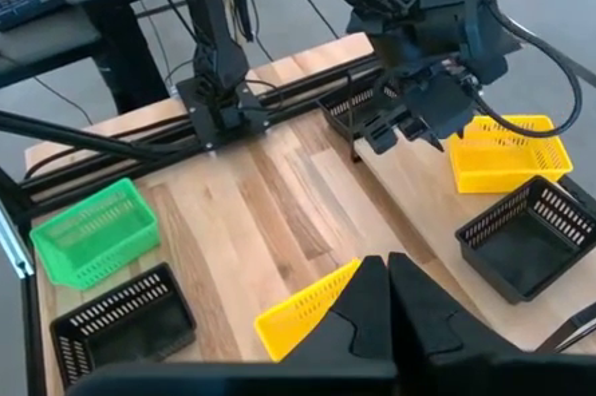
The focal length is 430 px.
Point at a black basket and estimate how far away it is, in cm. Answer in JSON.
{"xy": [535, 233], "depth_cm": 58.7}
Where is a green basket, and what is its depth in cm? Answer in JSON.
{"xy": [87, 242], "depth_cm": 67.3}
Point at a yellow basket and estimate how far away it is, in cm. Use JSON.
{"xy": [498, 157], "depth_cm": 65.8}
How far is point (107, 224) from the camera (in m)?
0.69
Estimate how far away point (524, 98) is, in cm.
210.5
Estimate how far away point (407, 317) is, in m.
0.07
